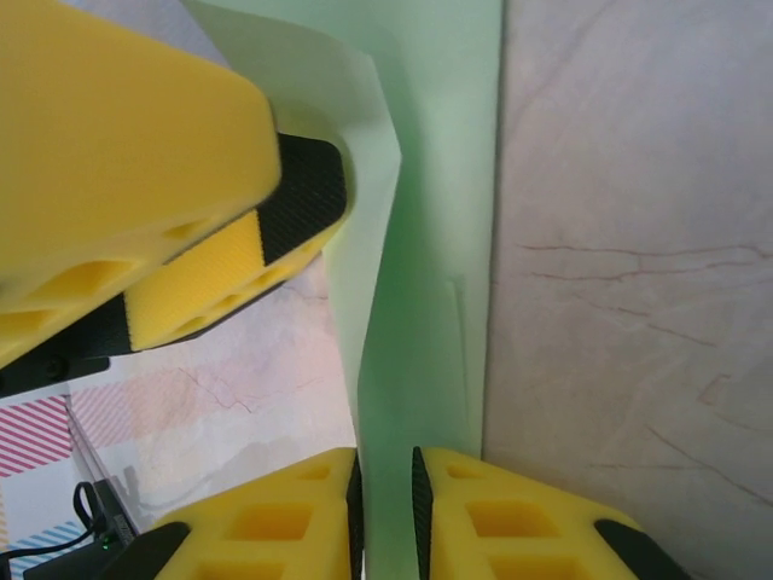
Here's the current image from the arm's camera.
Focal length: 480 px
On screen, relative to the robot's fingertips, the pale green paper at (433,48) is higher.
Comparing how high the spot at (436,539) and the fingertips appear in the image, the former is lower.
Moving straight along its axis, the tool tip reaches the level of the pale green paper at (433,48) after 1.0 in.
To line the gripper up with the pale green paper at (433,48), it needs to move 0.3 in right.
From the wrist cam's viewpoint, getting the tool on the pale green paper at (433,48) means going up.
